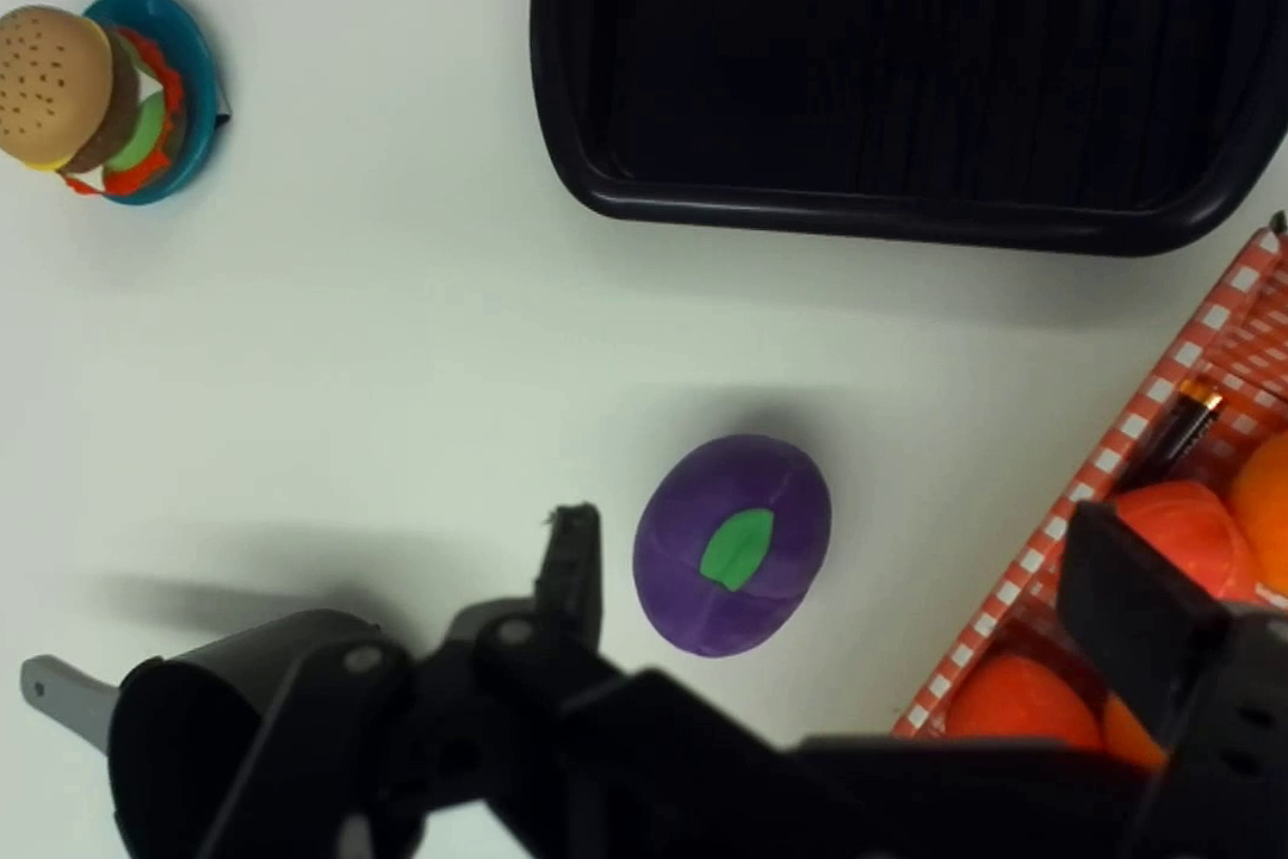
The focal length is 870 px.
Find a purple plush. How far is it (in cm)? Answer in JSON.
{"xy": [731, 541], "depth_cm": 28.6}
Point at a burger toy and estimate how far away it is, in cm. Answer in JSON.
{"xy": [96, 93], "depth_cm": 36.6}
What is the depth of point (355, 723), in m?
0.097
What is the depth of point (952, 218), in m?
0.293
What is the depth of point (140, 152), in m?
0.392
